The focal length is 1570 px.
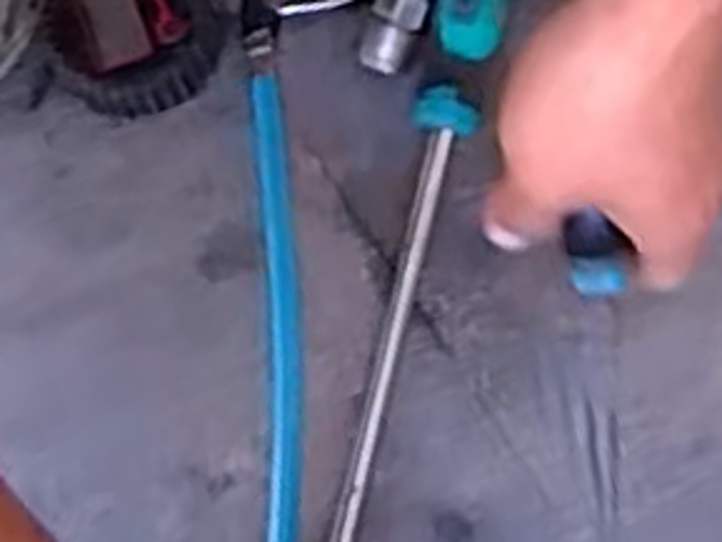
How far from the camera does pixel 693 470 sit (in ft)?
2.039

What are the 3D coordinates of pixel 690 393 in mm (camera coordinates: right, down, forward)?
(133, 50, 630)

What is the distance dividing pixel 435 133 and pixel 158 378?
0.486ft

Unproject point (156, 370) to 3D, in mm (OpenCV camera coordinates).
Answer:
(-80, 39, 651)

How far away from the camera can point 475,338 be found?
64.1cm

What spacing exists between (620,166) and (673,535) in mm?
215

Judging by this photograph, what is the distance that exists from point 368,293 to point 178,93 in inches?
4.57

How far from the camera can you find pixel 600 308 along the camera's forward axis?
2.100 feet

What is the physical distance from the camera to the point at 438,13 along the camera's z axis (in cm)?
64.5

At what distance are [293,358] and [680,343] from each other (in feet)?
0.511

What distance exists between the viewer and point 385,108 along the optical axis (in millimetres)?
661

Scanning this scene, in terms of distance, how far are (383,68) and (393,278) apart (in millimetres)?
87

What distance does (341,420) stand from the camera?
638mm

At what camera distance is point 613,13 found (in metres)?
0.424

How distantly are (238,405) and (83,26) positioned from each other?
16.7 centimetres

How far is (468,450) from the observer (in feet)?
2.076

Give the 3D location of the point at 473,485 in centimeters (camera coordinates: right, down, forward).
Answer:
(4.5, 8.5, 62.9)

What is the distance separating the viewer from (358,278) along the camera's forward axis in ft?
2.140
